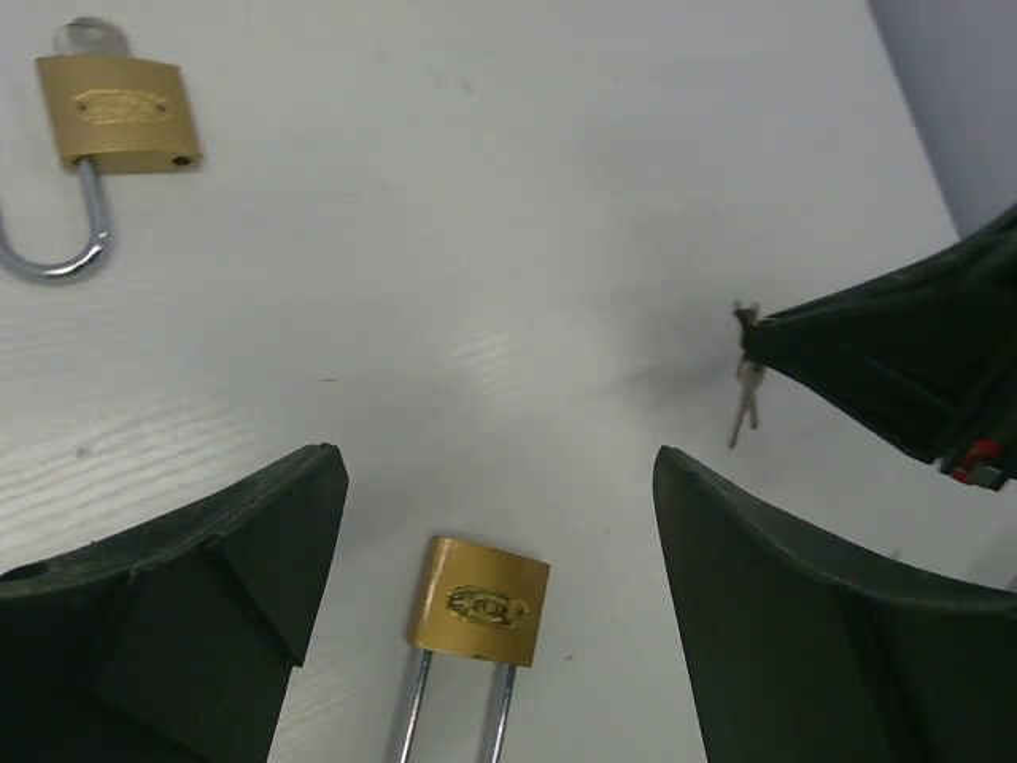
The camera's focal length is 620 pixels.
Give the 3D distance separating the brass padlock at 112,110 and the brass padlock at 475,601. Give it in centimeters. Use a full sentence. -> The segment joining the brass padlock at 112,110 and the brass padlock at 475,601 has a length of 23.8 cm.
